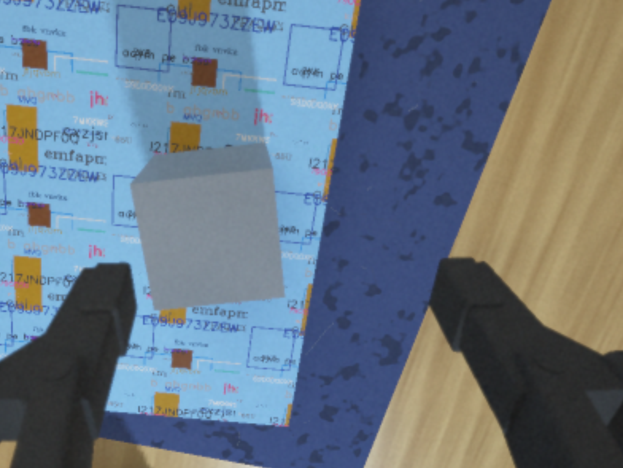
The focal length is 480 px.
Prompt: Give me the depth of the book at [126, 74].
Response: The book at [126, 74] sits about 5.9 inches away.

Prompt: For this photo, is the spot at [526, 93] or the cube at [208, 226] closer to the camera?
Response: It's the cube at [208, 226].

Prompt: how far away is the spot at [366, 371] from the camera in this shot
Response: Somewhere near 9.8 inches.

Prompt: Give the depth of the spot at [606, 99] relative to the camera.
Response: It's about 8.5 inches away.

